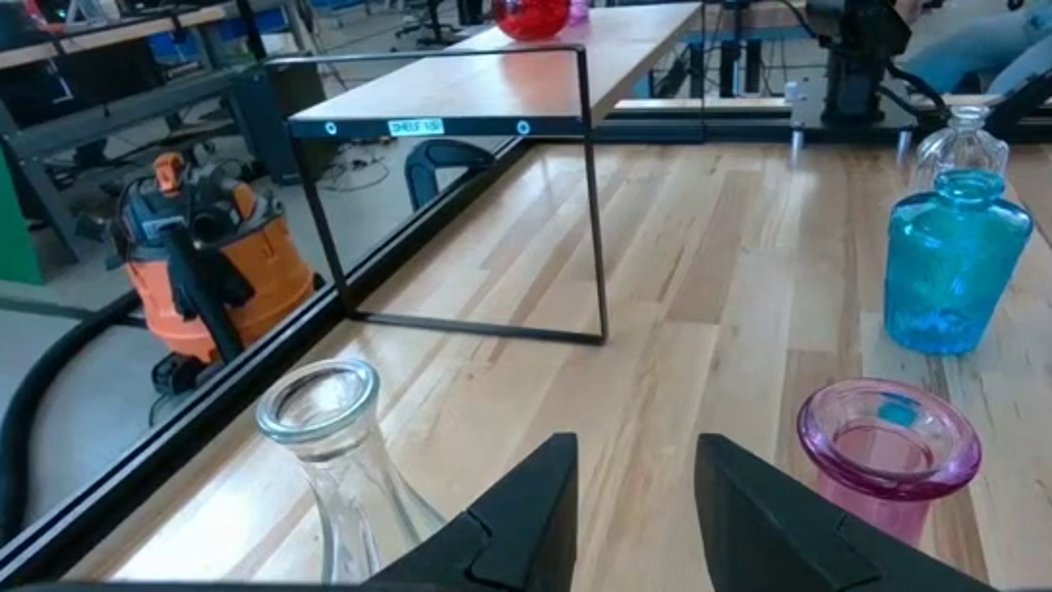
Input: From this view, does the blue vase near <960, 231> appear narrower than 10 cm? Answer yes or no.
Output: Yes.
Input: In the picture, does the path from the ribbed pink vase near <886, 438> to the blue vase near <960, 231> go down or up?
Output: Up.
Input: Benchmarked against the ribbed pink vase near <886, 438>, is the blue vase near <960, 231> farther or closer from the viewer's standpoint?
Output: Farther.
